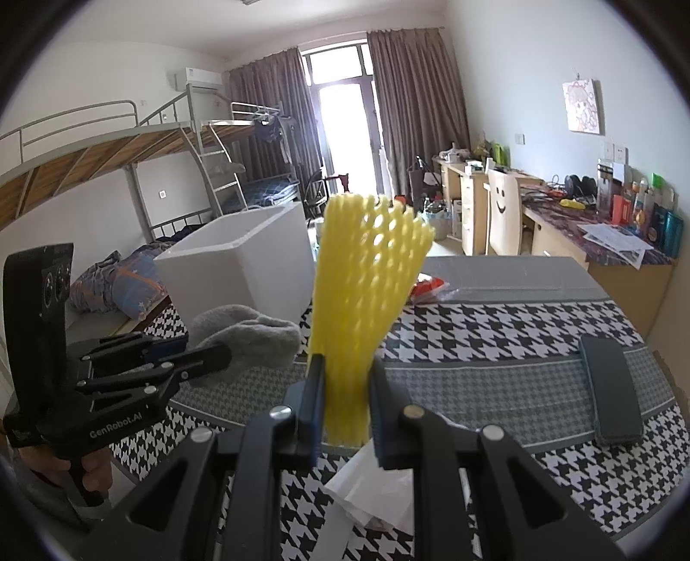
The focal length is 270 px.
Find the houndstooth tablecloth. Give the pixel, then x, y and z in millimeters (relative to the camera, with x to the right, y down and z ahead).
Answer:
[496, 328], at (191, 43, 292)

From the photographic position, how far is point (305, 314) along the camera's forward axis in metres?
0.384

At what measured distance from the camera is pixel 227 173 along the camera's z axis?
5.760ft

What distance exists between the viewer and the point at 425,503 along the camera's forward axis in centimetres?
4.1

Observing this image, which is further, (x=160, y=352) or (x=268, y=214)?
(x=268, y=214)

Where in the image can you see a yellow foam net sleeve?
(367,285)

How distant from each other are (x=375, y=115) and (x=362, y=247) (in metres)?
3.691

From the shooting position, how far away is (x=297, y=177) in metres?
3.282

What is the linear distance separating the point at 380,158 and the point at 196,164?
2387 millimetres

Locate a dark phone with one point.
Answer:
[610,389]

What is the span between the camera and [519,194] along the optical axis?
0.720m

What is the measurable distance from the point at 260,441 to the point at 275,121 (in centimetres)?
303.4

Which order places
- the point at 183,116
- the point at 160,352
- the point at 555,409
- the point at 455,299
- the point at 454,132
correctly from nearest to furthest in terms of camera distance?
the point at 160,352
the point at 555,409
the point at 455,299
the point at 183,116
the point at 454,132

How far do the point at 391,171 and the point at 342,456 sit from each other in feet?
11.313

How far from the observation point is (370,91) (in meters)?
2.735

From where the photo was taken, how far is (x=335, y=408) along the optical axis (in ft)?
0.310

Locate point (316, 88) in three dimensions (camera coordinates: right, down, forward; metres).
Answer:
(-0.385, -2.807, 2.791)

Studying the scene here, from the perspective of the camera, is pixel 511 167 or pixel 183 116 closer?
pixel 511 167

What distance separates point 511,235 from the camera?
873 mm

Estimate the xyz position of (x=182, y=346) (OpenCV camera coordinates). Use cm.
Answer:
(-11.5, 3.7, 15.9)
